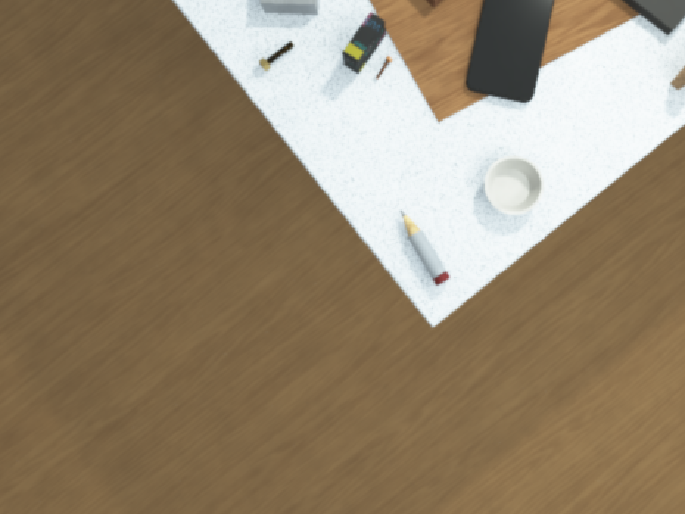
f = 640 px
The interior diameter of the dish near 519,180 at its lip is 0.06 m.
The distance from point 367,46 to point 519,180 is 0.21 m.
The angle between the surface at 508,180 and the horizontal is 0°.
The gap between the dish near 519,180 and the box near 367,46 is 0.17 m.
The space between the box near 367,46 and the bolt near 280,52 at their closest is 0.06 m.
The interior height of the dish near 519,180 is 0.02 m.
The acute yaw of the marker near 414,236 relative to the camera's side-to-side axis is 60°.
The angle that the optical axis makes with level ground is 85°.
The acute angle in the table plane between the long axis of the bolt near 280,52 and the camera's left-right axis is 38°.
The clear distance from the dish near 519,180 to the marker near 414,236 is 0.07 m.
